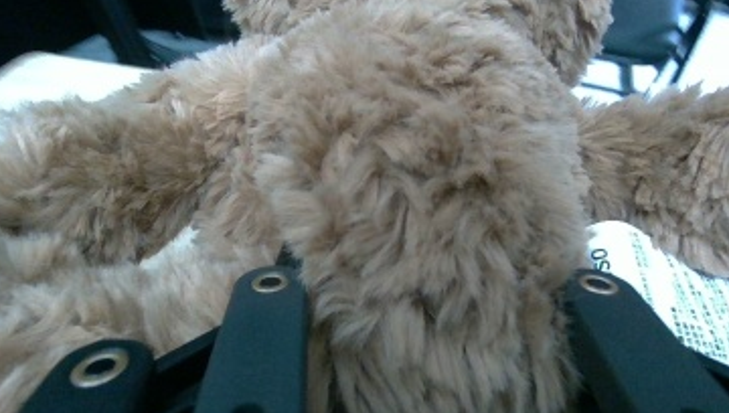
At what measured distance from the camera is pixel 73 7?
4.591 ft

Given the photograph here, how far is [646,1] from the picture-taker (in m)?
0.846

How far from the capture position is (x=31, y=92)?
1.814ft

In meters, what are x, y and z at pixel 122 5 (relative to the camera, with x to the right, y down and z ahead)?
(-0.797, -0.663, 1.418)

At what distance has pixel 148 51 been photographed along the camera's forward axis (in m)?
1.520

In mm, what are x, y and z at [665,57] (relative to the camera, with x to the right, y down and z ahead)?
(602, -298, 868)

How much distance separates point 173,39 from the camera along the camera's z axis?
1.579 metres

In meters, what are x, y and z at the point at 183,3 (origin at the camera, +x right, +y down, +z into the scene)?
(-0.608, -0.683, 1.448)

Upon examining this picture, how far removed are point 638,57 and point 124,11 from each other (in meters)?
1.497

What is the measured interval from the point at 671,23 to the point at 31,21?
1645 millimetres

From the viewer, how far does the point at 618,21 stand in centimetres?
86.9

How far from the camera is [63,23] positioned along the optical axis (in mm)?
1373

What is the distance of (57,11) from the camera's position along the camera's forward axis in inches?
52.96

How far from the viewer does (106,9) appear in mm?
1381
